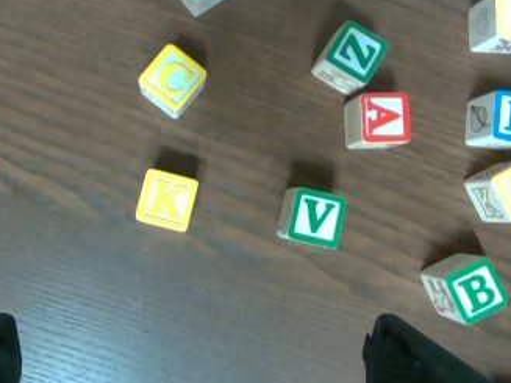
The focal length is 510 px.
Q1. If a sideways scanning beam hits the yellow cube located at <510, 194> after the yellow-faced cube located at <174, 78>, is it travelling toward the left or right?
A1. Right.

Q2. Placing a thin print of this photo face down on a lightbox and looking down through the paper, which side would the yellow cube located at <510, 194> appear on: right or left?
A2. Left.

